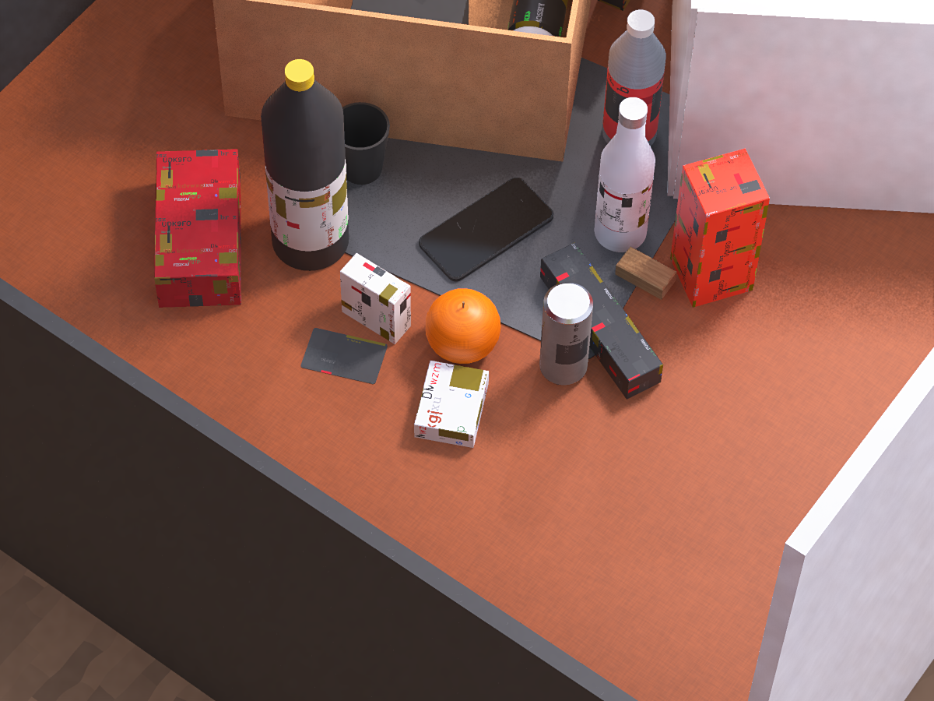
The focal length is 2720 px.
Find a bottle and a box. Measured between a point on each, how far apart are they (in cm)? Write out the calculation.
Bottle: at (625, 181), depth ~ 297.1 cm
Box: at (451, 403), depth ~ 295.0 cm
Difference across the image ~ 30.8 cm
Depth difference = 297.1 - 295.0 = 2.1 cm
Straight-line distance = sqrt(difference across the image**2 + depth difference**2) = sqrt(30.8**2 + 2.1**2) = 30.9 cm
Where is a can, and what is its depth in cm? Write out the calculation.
Pixel: (566, 333)
Opposite edges: (541, 332), (589, 335)
Size in pixels = sqrt((589 - 541)**2 + (335 - 332)**2) = 48 px
Real size ~ 5.1 cm
Distance = focal length * real size / size in pixels = 2720 * 5.1 / 48 = 289.0 cm
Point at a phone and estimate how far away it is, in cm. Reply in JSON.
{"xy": [486, 229], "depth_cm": 309.3}
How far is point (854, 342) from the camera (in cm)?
303.1
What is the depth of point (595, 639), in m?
2.835
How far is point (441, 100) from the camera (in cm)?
309.3
